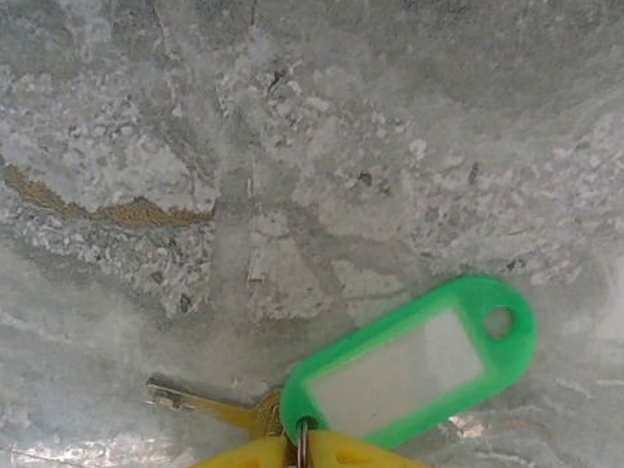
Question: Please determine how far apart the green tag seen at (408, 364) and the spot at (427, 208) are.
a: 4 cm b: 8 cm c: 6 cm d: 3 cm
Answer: d

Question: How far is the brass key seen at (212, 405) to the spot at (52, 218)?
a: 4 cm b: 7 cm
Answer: a

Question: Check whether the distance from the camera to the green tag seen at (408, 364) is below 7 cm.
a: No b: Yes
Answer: a

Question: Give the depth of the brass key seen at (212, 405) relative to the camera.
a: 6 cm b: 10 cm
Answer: b

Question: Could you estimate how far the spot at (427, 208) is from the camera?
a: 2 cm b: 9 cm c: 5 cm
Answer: b

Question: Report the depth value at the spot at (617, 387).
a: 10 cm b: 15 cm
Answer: a

